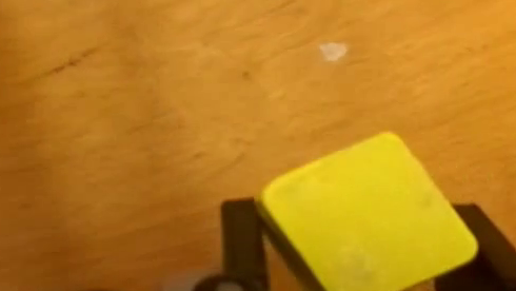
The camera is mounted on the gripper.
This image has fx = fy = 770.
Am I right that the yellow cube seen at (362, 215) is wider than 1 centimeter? Yes
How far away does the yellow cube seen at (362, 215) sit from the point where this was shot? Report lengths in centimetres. Approximately 15.5 centimeters
